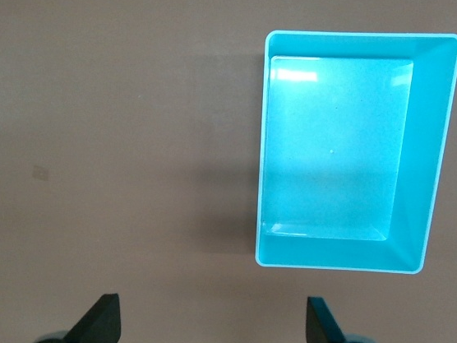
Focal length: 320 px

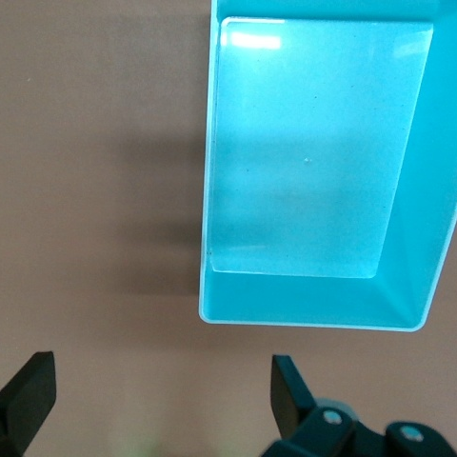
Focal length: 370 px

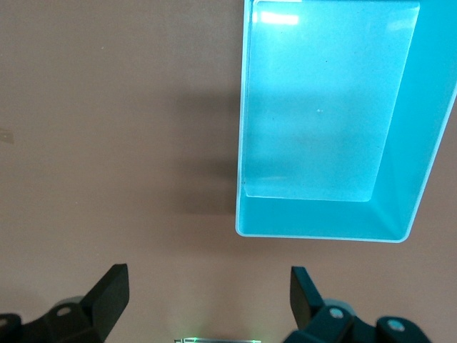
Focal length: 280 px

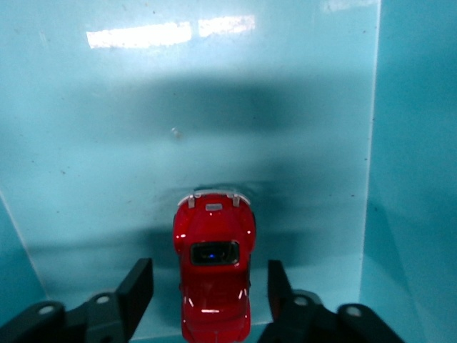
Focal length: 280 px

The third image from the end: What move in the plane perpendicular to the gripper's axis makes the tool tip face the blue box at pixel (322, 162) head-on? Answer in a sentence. That's 16.7 cm to the right and 10.7 cm up.
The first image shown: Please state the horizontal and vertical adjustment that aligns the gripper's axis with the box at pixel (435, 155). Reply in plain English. 28.1 cm to the right and 7.4 cm up, then it's aligned.
